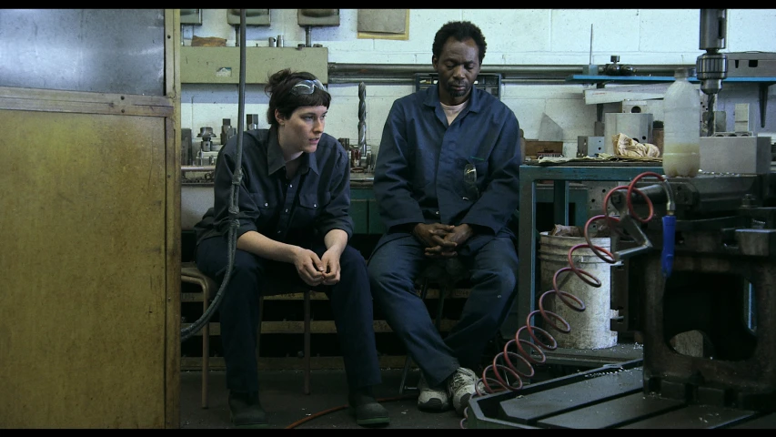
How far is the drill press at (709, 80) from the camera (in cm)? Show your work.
Opposite edges: (711, 8), (710, 136)
Actual size ≈ 28.6 cm
Apparent size = √((711 − 710)² + (136 − 8)²) = 128 px
Focal length ≈ 810 px
Depth = focal length × actual size / apparent size = 810 × 28.6 / 128 = 181.0 cm
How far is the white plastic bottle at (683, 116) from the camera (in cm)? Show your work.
Opposite edges: (682, 68), (681, 176)
Actual size ≈ 24.5 cm
Apparent size = √((682 − 681)² + (176 − 68)²) = 108 px
Depth = focal length × actual size / apparent size = 810 × 24.5 / 108 = 183.8 cm
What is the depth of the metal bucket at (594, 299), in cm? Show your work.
Opposite edges: (572, 236), (579, 349)
Actual size ≈ 39.0 cm
Apparent size = √((579 − 572)² + (349 − 236)²) = 113 px
Depth = focal length × actual size / apparent size = 810 × 39.0 / 113 = 279.6 cm
